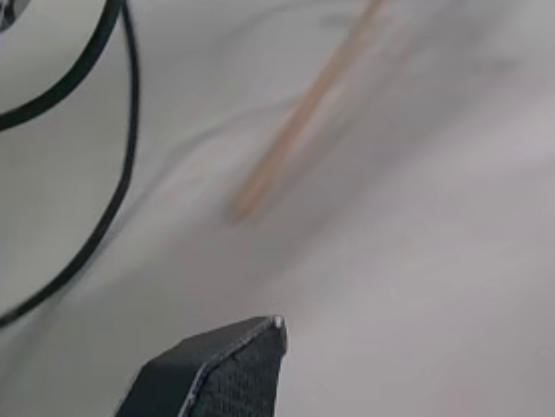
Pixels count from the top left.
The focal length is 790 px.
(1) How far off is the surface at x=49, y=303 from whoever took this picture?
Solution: It's about 35cm away.
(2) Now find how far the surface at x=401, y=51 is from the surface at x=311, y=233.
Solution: Estimated: 15cm.
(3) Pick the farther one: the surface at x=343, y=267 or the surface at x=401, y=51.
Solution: The surface at x=401, y=51 is the more distant one.
